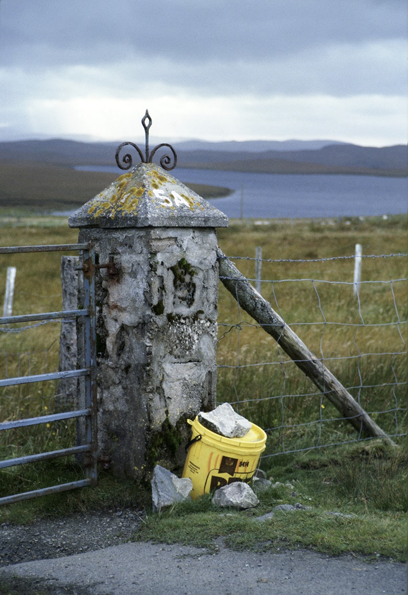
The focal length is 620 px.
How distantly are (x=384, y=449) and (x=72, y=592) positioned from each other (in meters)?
2.96

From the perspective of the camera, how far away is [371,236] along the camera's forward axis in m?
29.4

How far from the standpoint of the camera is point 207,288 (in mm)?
4156

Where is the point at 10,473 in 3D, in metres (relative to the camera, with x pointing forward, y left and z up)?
(4.20, 1.31, -1.19)

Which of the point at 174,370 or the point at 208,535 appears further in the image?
the point at 174,370

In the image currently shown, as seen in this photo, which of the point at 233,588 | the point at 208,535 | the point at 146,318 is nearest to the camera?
the point at 233,588

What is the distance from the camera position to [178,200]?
402 centimetres

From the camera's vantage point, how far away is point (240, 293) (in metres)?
4.48

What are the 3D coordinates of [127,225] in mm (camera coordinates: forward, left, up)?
(3879, 481, 452)

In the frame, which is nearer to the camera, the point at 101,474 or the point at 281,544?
the point at 281,544

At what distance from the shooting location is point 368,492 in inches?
160

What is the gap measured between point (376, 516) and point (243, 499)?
785 mm

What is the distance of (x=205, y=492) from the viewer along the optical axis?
3.87m

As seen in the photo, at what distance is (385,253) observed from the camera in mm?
22906

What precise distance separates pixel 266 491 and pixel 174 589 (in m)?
1.23

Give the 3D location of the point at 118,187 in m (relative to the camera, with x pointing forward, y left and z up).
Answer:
(4.12, 0.57, 0.73)

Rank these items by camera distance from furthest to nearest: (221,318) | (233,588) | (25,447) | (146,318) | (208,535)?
(221,318), (25,447), (146,318), (208,535), (233,588)

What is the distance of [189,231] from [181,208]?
0.53 feet

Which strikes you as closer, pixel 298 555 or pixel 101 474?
pixel 298 555

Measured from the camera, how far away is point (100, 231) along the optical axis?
13.4 ft

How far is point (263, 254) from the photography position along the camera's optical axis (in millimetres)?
22953

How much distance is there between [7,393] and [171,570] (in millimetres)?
3440

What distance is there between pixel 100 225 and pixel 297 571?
7.68ft
